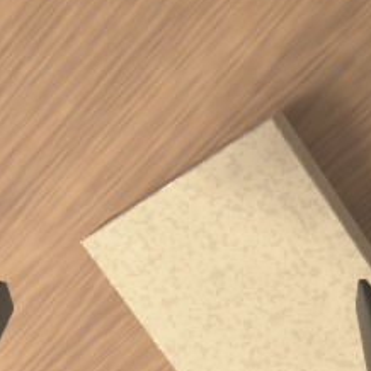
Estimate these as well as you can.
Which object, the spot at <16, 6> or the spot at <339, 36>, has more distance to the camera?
The spot at <16, 6>.
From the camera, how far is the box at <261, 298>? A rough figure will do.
21 centimeters.
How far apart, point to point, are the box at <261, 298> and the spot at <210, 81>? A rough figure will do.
9 centimeters.
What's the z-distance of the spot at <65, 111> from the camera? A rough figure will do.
24 centimeters.
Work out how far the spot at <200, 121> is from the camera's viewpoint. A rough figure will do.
22 centimeters.
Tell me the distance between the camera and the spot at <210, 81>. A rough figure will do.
22 centimeters.
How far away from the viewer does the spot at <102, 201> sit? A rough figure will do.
25 centimeters.
